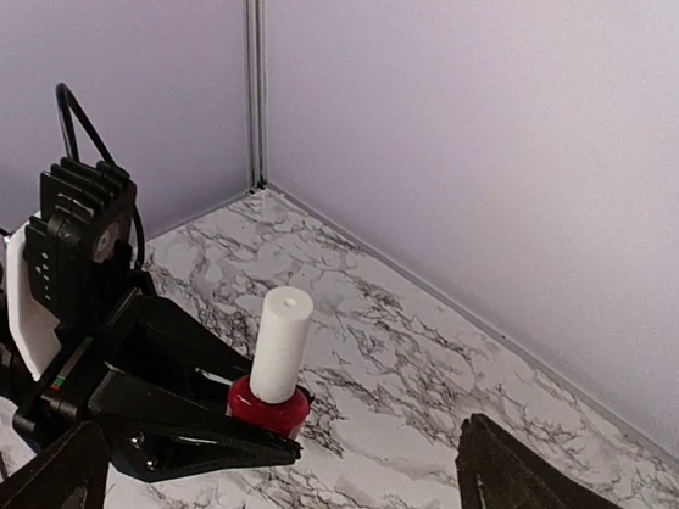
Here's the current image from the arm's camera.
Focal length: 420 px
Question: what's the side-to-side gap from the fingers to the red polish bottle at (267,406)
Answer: Left 0.005 m.

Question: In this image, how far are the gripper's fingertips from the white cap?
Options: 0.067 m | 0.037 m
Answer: 0.037 m

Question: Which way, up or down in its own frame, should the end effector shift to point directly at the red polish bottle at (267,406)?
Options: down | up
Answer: down

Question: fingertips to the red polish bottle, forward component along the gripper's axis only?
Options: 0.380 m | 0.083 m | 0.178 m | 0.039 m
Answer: 0.039 m

